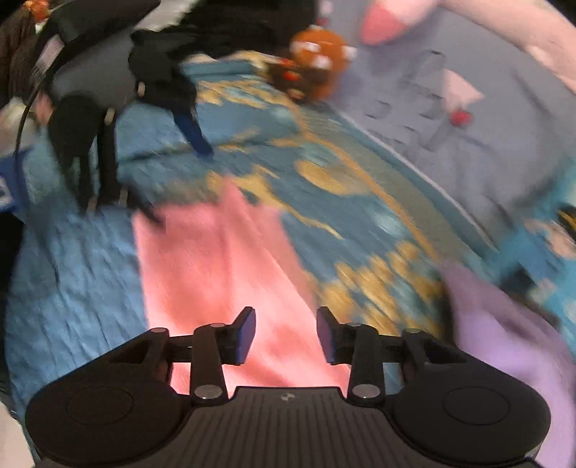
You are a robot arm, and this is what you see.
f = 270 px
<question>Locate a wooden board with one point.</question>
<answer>Not in frame.</answer>
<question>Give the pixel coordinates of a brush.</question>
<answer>Not visible.</answer>
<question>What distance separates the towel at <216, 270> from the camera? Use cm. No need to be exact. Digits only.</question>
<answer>24</answer>
